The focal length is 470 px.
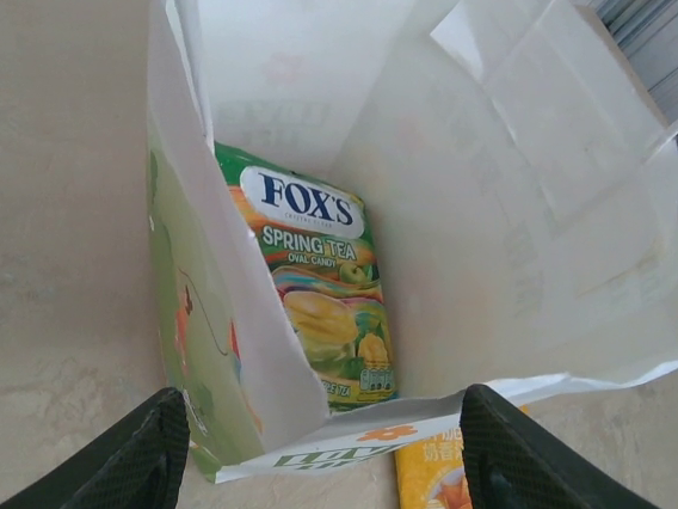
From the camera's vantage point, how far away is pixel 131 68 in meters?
0.415

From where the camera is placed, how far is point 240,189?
25.6 centimetres

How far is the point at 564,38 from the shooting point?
192mm

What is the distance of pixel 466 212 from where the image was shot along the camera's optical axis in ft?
0.819

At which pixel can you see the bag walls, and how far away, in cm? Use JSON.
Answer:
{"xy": [513, 202], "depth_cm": 22.1}

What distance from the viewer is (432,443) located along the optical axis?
0.347m

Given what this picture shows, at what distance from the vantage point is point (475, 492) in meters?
0.091

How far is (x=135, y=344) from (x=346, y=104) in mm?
216

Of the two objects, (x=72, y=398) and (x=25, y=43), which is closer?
(x=72, y=398)

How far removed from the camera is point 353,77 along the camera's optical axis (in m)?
0.270

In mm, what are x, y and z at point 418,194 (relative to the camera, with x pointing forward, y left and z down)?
(282, -47, -36)

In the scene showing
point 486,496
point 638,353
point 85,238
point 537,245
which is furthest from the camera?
point 85,238

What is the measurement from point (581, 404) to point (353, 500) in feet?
0.785

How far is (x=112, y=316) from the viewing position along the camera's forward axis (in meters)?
0.320

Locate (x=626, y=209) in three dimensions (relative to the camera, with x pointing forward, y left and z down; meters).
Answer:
(0.173, -0.105, -0.016)

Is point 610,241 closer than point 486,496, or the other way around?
point 486,496

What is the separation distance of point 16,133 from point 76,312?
0.158 m

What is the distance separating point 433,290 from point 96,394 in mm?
227
